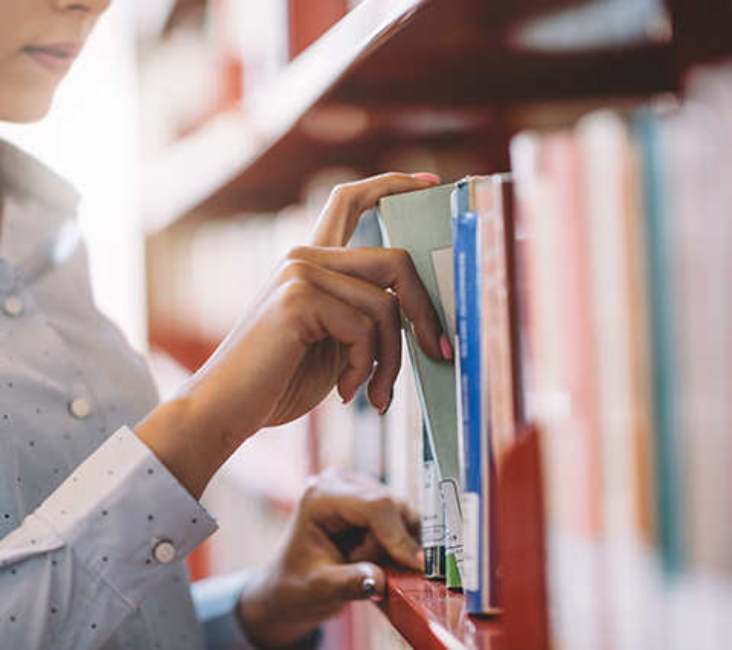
Between the teal book at [661, 344] and the shirt cuff at [127, 516], the distance is two hundred seventy-nine millimetres.
Of the teal book at [661, 344] and the book at [473, 403], nearest the camera position is the teal book.
The shirt cuff at [127, 516] is at a depth of six hundred thirty-one millimetres.
In the depth comparison of the surface at [548, 464] and the surface at [247, 359], the closer one is the surface at [548, 464].
From the lens, the surface at [34, 463] is about seven hundred forty-four millimetres away.
The surface at [269, 304] appears at a camera distance of six hundred fifteen millimetres.
A string stretched from the surface at [548, 464] to the book at [473, 403] would measure sixty-five millimetres.
